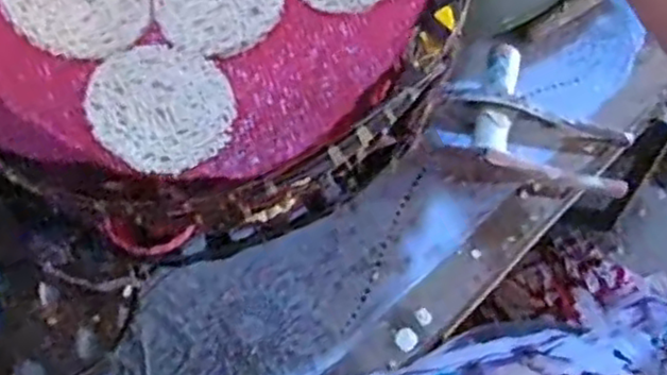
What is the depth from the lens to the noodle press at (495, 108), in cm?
73.1
